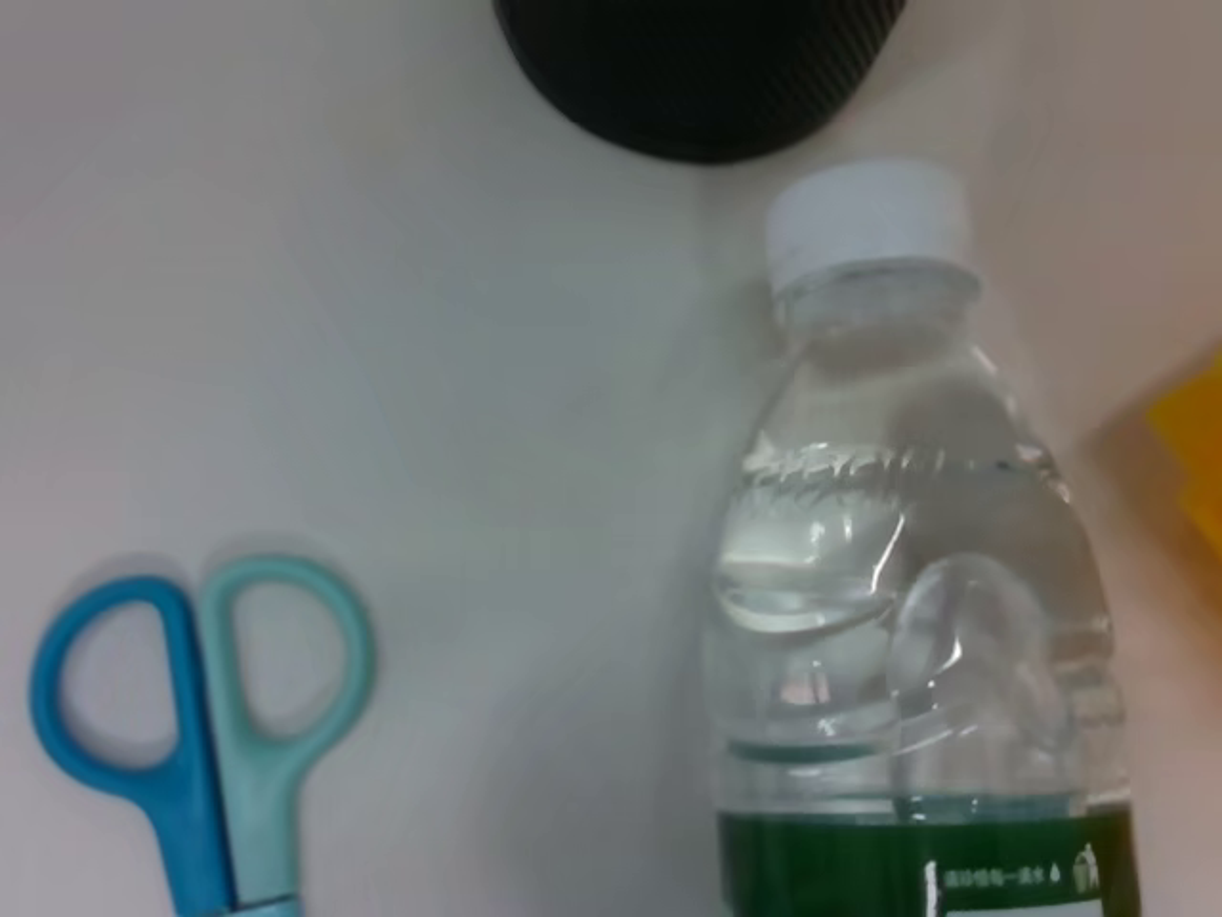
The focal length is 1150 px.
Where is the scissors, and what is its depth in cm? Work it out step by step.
Location: (218, 801)
Edge pixels: (39, 736), (342, 736)
Size in pixels = 342 − 39 = 303 px
Physical size ≈ 4.7 cm
Depth = focal length × physical size ÷ size in pixels = 1150 × 4.7 ÷ 303 = 17.8 cm
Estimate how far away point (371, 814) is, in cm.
18.7
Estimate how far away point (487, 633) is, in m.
0.20
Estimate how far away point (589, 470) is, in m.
0.20
